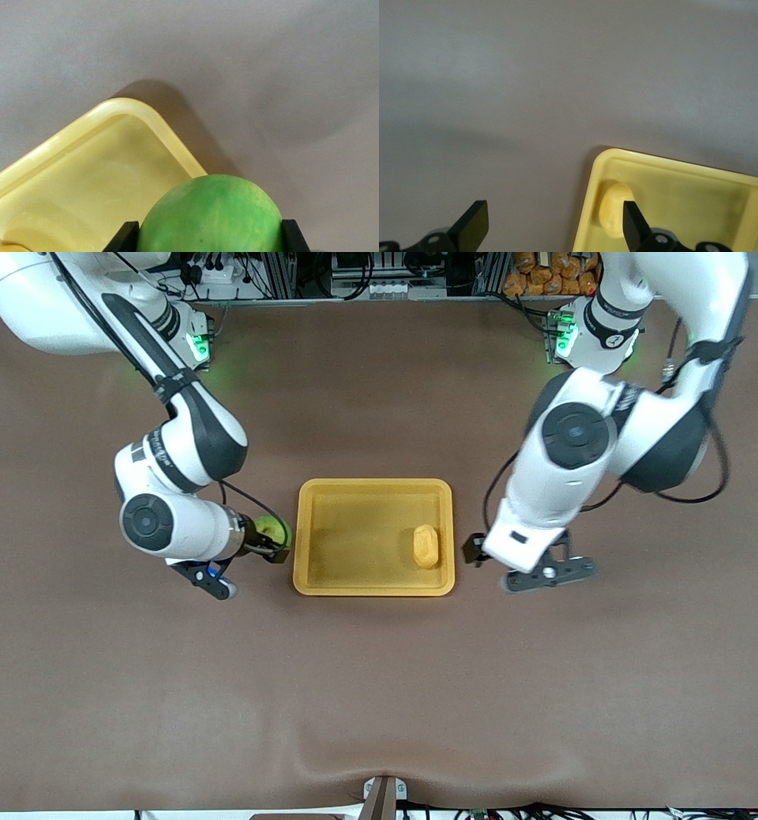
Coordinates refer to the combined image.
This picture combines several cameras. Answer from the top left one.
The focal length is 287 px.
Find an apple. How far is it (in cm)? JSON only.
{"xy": [209, 238], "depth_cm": 12.5}
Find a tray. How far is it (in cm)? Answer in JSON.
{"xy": [80, 162], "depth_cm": 28.5}
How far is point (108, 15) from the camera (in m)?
0.230
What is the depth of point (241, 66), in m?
0.249
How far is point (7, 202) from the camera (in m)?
0.306
